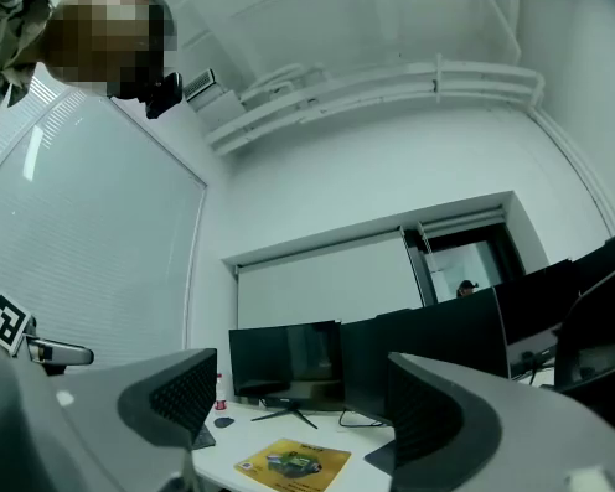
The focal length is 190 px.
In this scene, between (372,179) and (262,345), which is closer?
(262,345)

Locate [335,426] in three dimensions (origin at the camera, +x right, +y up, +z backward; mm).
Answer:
(123, -723, -556)

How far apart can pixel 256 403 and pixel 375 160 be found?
1.766 meters

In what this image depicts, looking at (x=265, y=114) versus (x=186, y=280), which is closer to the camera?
(x=186, y=280)

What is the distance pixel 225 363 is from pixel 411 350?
1.218 metres

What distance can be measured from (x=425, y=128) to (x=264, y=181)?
4.701 ft

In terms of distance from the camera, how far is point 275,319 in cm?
118.2

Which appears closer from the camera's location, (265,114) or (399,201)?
(399,201)

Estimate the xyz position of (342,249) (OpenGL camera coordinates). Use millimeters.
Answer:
(236, -23, -1241)

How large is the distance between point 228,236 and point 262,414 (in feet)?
4.093

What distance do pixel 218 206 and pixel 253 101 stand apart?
111.5 centimetres

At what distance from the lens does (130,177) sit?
77.5 cm

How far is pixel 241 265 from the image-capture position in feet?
4.781

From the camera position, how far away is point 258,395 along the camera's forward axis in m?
0.732

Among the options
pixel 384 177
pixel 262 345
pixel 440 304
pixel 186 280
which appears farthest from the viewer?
pixel 384 177

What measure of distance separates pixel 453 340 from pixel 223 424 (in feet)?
3.029

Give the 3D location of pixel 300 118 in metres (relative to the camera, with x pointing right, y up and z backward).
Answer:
(-0.046, 1.051, -1.399)

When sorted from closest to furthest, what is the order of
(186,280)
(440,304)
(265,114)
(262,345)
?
(440,304) < (262,345) < (186,280) < (265,114)

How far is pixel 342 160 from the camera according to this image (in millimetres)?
1391

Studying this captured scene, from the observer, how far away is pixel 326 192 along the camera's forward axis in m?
1.299

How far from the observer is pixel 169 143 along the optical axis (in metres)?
1.057

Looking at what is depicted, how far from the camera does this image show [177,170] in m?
1.134

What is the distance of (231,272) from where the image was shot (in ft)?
4.738
